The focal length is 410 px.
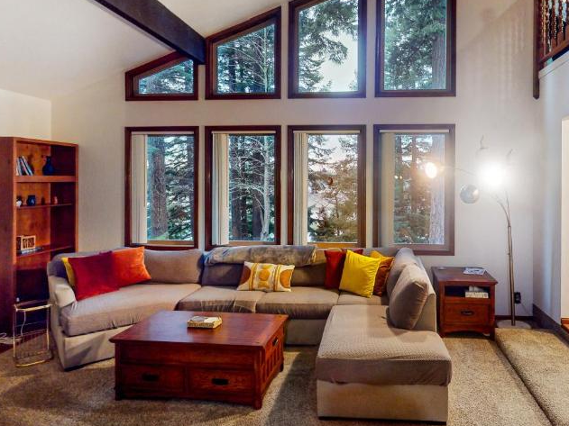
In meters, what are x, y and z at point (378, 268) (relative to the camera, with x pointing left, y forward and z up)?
(-0.94, 3.99, -0.54)

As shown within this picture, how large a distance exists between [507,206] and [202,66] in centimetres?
383

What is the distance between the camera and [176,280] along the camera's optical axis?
181 inches

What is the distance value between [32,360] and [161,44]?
3.14 m

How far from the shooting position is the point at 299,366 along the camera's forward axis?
348cm

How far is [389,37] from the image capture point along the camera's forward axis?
447 centimetres

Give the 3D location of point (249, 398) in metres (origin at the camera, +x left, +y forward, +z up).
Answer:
(0.21, 2.94, -1.23)

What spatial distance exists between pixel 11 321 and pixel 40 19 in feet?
9.54

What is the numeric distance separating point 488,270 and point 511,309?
1.61 feet

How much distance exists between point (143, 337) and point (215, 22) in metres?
3.32

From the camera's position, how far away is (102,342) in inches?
150

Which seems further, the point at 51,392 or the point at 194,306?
the point at 194,306

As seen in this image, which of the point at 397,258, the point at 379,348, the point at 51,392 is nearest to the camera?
the point at 379,348

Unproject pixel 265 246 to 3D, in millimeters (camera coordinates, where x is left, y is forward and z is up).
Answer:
(170, 4590, -348)

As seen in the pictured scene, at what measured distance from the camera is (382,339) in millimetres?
2805

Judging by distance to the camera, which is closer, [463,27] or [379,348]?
[379,348]

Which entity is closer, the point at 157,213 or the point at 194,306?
the point at 194,306

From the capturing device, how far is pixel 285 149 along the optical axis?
4.80m

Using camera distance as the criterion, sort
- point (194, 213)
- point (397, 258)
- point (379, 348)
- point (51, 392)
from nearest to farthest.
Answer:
point (379, 348) → point (51, 392) → point (397, 258) → point (194, 213)

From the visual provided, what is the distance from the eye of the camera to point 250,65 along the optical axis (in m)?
4.88

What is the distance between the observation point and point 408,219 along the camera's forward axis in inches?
181

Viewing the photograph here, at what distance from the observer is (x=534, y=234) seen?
415 centimetres

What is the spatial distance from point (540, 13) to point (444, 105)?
4.58 ft
